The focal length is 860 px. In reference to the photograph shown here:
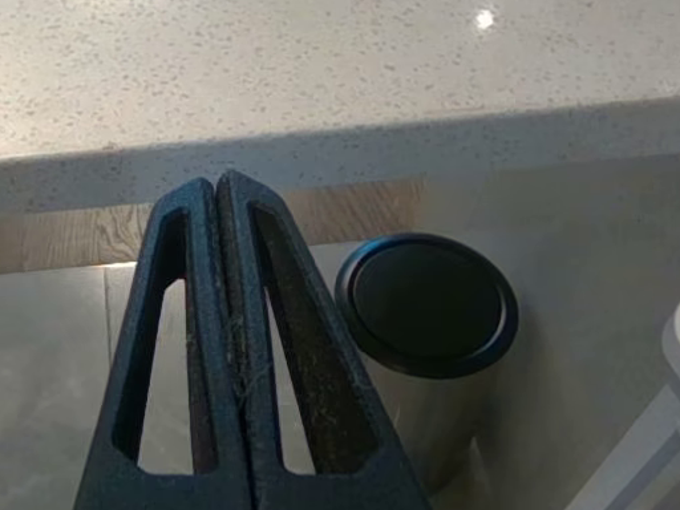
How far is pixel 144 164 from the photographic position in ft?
1.26

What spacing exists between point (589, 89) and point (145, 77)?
21.0 cm

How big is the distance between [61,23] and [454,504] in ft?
2.95

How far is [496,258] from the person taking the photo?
1.08 meters

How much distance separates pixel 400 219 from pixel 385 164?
1.04m

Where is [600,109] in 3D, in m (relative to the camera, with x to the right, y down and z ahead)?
(0.119, -0.068, 0.433)

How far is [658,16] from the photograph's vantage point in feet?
1.57

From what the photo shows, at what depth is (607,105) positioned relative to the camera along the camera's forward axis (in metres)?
0.43

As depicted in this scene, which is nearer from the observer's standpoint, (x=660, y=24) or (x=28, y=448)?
(x=660, y=24)

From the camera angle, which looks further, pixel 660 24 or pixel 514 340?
pixel 514 340

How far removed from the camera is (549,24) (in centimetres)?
46.4

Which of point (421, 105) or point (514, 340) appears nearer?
point (421, 105)

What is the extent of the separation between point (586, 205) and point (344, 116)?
53.6 centimetres

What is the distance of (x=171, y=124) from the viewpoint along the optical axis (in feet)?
1.27

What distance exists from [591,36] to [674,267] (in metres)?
0.37

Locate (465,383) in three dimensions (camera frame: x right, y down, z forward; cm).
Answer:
(12.8, 13.7, 96.0)

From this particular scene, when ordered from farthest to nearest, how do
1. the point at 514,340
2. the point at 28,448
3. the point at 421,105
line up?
the point at 28,448 → the point at 514,340 → the point at 421,105

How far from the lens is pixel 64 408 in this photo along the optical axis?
1.15 metres

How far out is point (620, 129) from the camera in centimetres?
44.5

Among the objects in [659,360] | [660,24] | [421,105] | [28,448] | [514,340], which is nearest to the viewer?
[421,105]

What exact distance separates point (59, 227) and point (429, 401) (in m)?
0.69

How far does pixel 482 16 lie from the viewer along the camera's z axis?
46.2 centimetres

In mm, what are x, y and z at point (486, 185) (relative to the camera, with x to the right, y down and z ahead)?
(170, -84, 1090)
